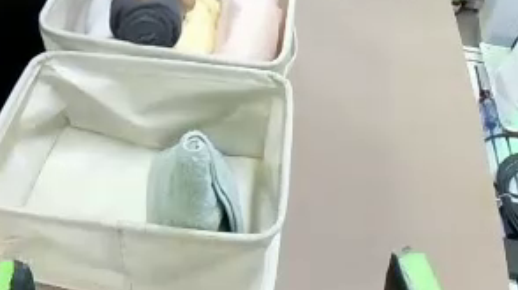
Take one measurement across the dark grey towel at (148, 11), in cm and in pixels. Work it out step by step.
Real size ≈ 8.3 cm
Opposite edges: (111, 11), (182, 11)
Apparent size = 182 - 111 = 71 px
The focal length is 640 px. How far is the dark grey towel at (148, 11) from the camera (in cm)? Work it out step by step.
Distance = focal length × real size / apparent size = 640 × 8.3 / 71 = 74.8 cm
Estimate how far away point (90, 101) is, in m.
0.702
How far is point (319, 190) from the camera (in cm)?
71.6
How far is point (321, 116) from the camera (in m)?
0.804
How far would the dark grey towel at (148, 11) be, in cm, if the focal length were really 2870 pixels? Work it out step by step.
Distance = focal length × real size / apparent size = 2870 × 8.3 / 71 = 335.5 cm
